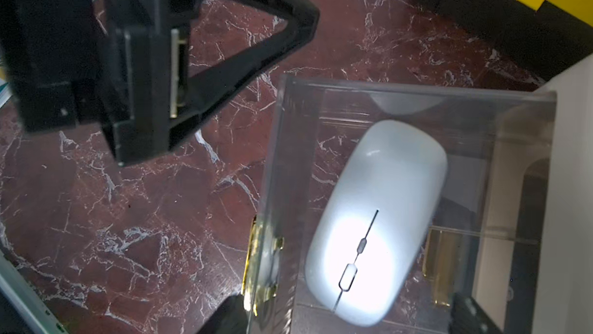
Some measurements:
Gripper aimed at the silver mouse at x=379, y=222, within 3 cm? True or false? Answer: false
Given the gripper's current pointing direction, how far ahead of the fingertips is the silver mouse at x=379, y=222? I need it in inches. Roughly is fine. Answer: 3
